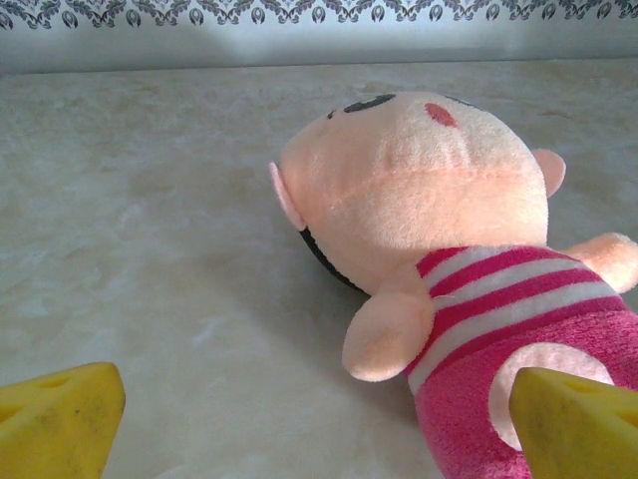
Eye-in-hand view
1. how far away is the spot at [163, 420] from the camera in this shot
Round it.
approx. 6 inches
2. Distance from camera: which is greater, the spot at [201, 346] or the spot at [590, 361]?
the spot at [201, 346]
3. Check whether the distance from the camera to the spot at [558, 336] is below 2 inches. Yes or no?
no
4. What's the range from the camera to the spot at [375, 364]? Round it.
approx. 5 inches
